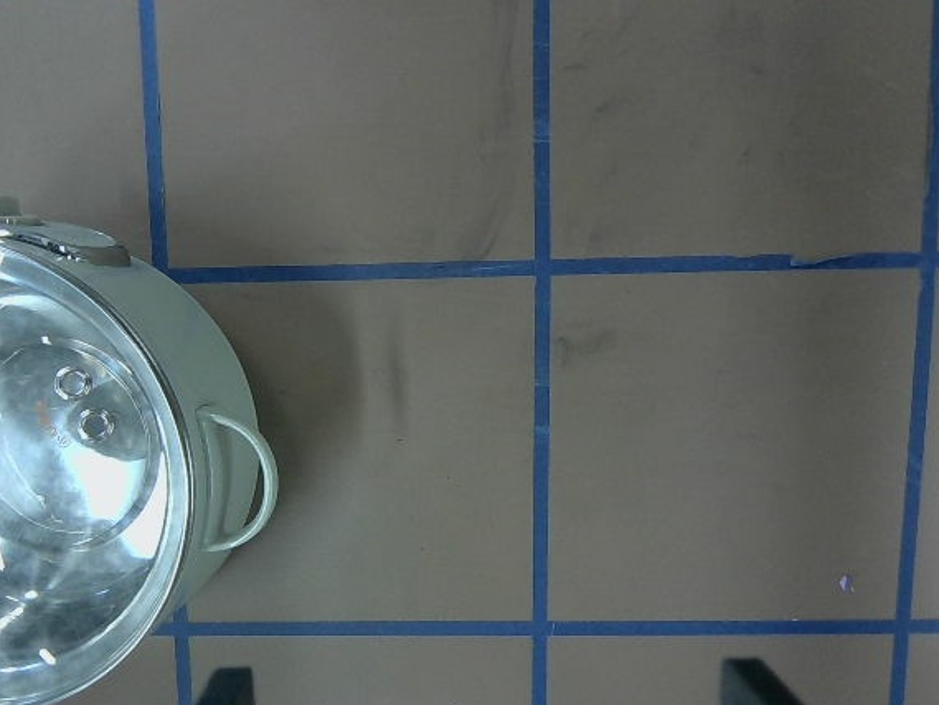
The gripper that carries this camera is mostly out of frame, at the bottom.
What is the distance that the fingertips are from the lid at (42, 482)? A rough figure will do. 37 cm
